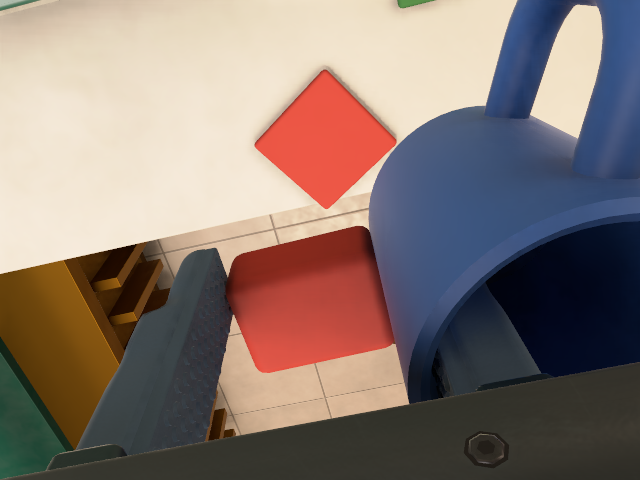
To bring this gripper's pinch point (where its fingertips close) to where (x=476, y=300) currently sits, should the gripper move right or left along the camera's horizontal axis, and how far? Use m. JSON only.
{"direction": "right", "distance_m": 0.034}

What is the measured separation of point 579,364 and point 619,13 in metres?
0.083

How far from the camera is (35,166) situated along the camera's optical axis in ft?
1.152

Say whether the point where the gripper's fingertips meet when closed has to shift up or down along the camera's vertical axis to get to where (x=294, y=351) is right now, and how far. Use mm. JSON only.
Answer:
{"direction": "down", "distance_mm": 29}

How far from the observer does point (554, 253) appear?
153 mm

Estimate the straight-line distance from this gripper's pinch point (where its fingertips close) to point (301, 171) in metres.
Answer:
0.206

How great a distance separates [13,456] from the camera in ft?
4.362

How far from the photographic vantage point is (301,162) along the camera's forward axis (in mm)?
348

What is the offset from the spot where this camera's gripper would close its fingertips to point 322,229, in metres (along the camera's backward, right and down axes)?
(-1.163, 0.010, -0.032)

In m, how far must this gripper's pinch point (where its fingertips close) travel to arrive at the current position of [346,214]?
1.150

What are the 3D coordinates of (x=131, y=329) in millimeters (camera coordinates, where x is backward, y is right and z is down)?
(-1183, -437, 207)

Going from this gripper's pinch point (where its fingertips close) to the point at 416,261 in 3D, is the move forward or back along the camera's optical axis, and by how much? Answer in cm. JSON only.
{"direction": "back", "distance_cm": 5.5}

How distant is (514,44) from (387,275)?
59mm

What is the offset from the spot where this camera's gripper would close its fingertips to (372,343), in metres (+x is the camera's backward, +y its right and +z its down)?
(0.000, 0.019, 0.026)

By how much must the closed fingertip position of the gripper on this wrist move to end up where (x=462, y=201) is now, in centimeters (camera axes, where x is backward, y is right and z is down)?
(5.7, 3.0, -1.2)

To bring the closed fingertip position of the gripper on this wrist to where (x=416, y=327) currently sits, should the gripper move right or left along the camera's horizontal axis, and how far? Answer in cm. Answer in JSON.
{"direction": "right", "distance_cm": 2.0}

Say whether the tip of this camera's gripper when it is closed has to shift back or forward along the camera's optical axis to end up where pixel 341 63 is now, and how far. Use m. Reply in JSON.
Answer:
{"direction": "forward", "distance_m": 0.172}

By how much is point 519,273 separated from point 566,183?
3.25 inches

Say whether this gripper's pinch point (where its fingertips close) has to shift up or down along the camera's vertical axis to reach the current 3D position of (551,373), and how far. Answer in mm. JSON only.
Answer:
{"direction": "down", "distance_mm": 28}

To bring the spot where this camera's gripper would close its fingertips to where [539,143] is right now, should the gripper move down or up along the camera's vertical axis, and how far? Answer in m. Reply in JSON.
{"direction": "up", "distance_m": 0.025}
